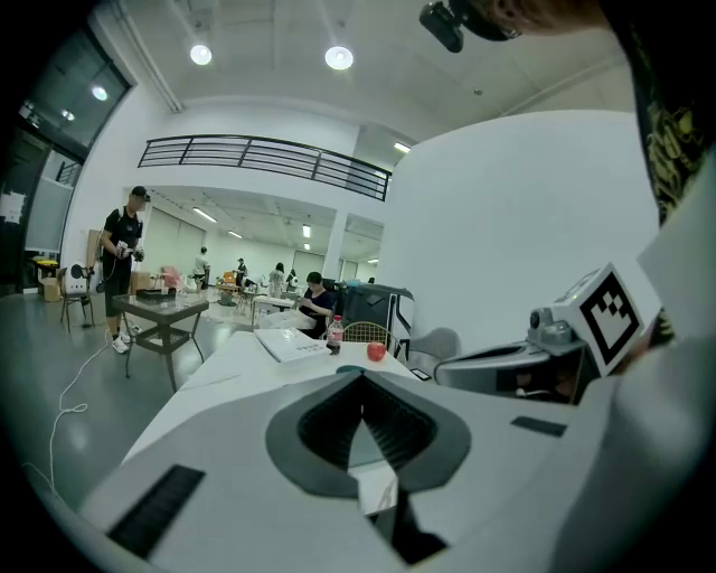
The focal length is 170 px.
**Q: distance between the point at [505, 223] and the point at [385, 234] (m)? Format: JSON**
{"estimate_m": 2.21}

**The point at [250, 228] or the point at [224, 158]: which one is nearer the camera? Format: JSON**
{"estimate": "point at [224, 158]"}

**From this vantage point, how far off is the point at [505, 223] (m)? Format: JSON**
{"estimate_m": 1.02}

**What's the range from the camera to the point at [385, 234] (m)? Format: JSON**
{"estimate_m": 3.07}

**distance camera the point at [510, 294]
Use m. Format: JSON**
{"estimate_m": 0.94}

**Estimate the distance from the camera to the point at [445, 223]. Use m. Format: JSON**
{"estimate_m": 1.66}

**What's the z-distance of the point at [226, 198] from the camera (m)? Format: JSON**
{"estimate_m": 2.90}

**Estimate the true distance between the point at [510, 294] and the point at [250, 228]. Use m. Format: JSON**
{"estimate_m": 6.50}

